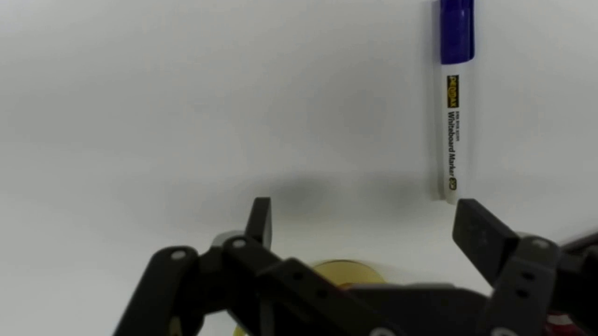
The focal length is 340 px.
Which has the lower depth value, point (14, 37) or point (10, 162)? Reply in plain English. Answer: Of point (14, 37) and point (10, 162), the camera is closer to point (14, 37).
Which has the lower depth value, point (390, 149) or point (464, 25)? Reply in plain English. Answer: Of point (390, 149) and point (464, 25), the camera is closer to point (464, 25).
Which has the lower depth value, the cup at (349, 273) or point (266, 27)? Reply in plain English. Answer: Of the cup at (349, 273) and point (266, 27), the camera is closer to point (266, 27).
